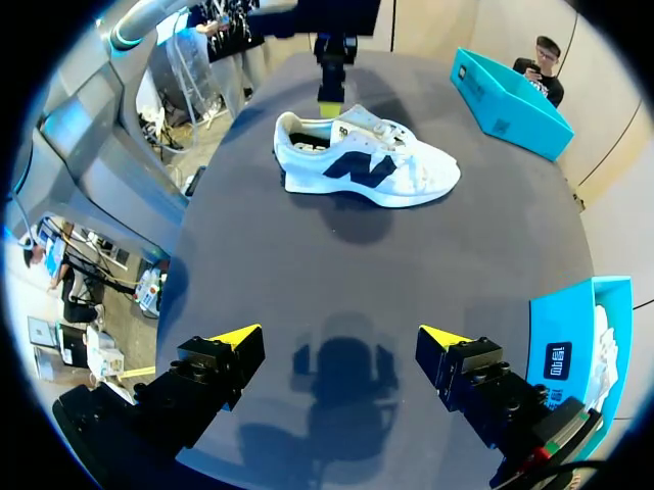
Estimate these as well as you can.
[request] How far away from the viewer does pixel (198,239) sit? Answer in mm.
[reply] 321 mm.
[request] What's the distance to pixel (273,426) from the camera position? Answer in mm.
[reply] 216 mm.
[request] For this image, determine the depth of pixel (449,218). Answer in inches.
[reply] 12.2 in.
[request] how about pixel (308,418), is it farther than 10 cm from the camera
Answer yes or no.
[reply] Yes.
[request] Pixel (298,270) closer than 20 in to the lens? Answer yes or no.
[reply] Yes.
